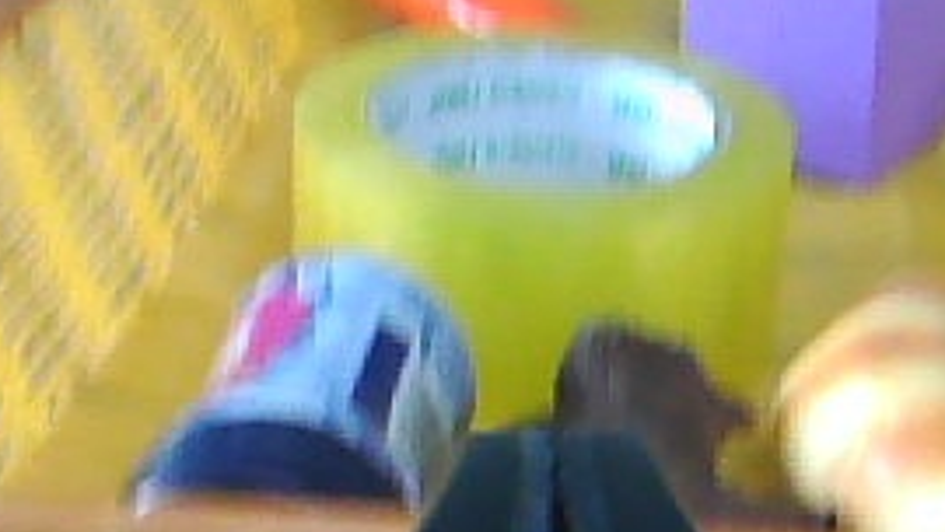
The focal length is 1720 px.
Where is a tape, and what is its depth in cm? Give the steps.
Position in the image: (544, 197)
Edges: (297, 221), (779, 246)
Apparent span = sqrt((779 - 297)^2 + (246 - 221)^2) = 483 px
Real span ≈ 10.4 cm
Depth = focal length * real span / apparent span = 1720 * 10.4 / 483 = 37.0 cm
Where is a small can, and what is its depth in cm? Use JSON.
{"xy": [341, 390], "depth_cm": 27.1}
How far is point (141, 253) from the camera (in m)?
0.402
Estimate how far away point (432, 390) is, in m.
0.296
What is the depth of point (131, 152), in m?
0.408
